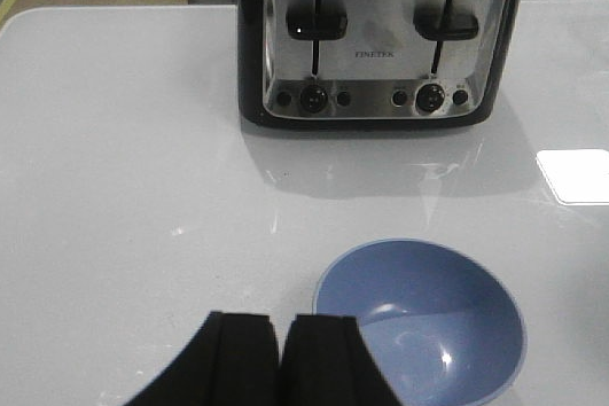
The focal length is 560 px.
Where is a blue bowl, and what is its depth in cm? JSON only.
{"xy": [438, 321], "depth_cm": 42.0}
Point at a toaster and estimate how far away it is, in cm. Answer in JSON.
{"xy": [352, 52], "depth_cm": 53.6}
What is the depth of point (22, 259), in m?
0.475
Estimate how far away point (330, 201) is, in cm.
52.8
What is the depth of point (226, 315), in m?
0.112
